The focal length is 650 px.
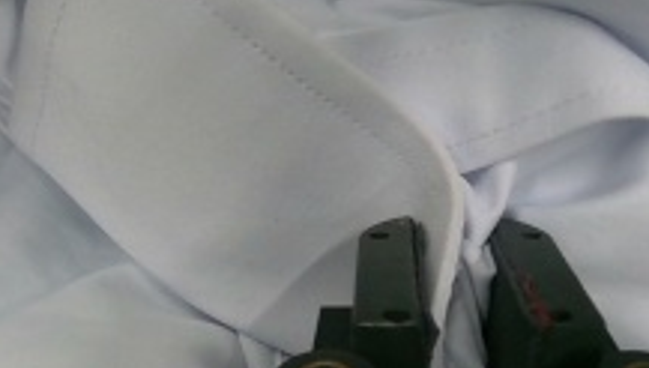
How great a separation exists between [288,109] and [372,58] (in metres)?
0.016

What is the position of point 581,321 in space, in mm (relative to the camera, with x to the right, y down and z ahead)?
(29, 16, 71)

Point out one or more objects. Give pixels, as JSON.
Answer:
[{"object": "shirt", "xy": [201, 139]}]

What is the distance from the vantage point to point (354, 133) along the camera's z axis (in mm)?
105

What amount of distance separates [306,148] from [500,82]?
0.110ft

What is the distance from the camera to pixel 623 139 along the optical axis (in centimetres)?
10.9

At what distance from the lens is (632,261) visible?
0.342 ft

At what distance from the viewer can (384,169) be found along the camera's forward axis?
0.104 metres

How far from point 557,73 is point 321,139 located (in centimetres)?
4.0

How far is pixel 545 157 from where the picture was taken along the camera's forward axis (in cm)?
10.7

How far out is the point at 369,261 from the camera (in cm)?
8.8

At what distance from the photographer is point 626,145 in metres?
0.109

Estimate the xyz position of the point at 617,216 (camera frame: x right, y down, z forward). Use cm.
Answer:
(5.0, 0.5, 10.6)

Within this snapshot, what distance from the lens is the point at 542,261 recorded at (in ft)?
0.281

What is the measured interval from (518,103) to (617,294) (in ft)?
0.117
